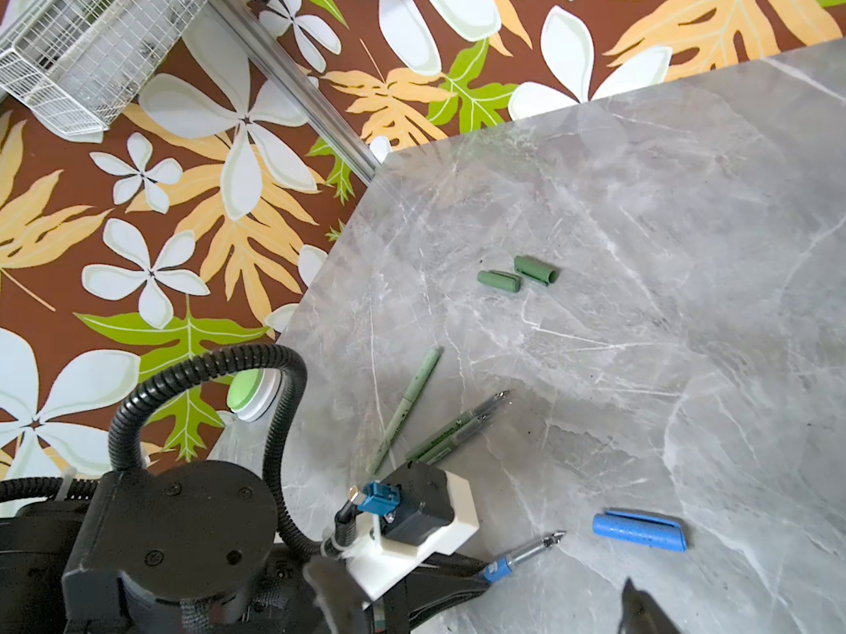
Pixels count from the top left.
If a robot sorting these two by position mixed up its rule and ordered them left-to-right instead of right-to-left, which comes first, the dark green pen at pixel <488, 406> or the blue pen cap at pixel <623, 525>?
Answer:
the dark green pen
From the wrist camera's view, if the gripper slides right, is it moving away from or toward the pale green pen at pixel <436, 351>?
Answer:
away from
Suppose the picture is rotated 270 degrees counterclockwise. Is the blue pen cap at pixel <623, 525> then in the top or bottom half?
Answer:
bottom
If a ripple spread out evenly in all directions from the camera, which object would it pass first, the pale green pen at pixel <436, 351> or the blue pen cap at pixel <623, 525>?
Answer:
the blue pen cap
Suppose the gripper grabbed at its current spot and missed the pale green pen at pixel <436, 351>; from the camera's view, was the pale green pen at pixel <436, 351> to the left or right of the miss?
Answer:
left
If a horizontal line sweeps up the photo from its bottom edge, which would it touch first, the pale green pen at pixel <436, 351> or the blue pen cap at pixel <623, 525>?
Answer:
the blue pen cap
